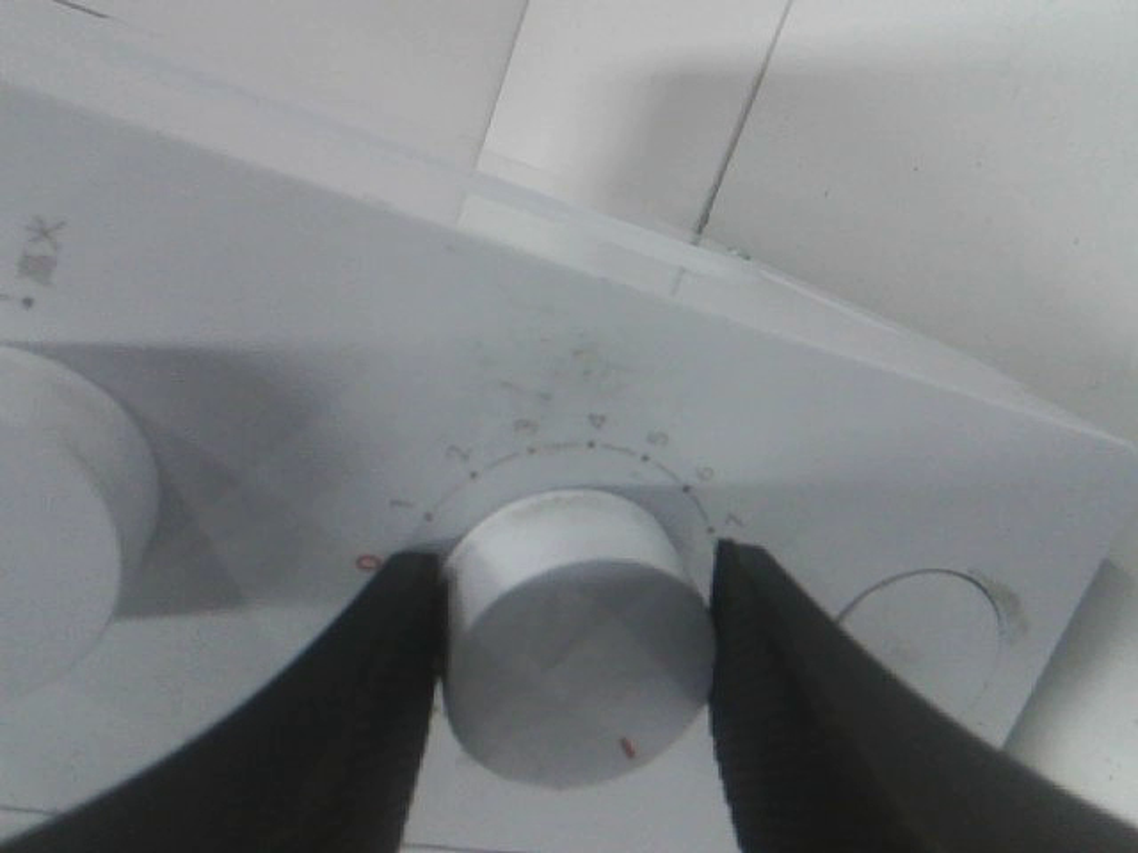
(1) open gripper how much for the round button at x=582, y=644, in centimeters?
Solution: I'd put it at 3.3 cm.
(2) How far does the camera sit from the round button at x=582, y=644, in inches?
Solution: Looks like 4.3 in.
